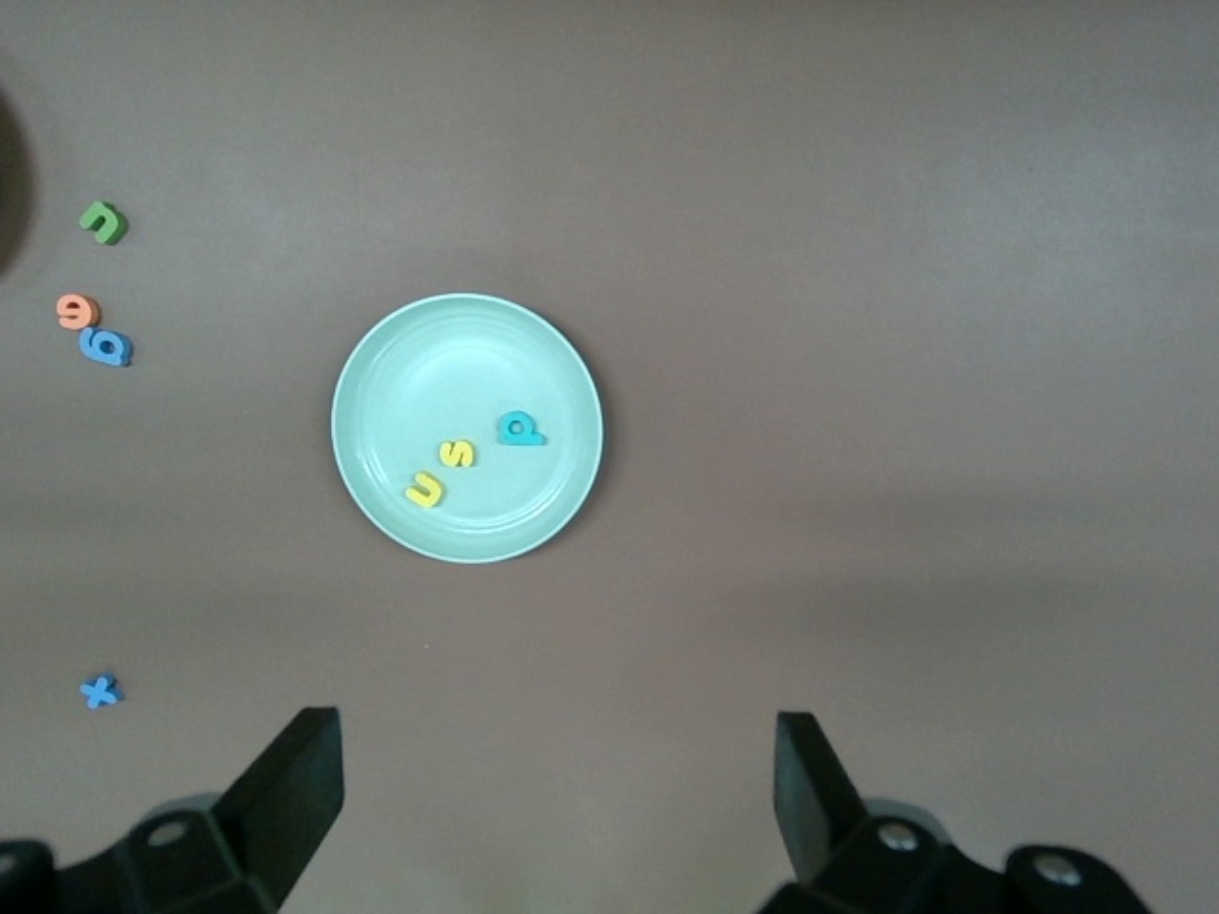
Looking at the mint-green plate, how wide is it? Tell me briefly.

7.8 in

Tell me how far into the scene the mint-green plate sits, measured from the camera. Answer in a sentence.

It's roughly 21.6 in from the lens.

